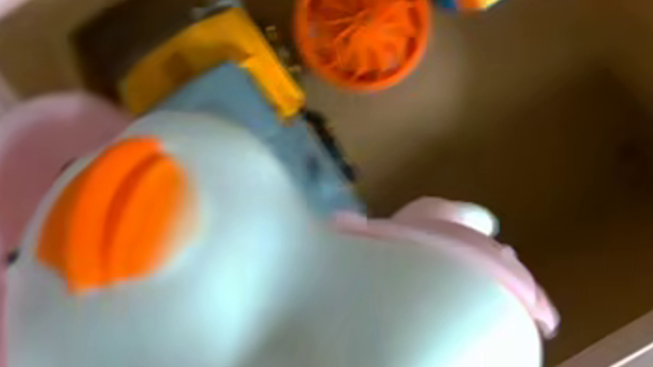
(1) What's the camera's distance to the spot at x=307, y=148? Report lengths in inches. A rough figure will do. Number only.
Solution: 8
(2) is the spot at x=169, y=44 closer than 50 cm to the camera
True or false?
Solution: true
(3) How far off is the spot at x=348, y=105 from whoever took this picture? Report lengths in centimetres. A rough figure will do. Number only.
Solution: 26
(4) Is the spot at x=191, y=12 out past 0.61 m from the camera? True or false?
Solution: false
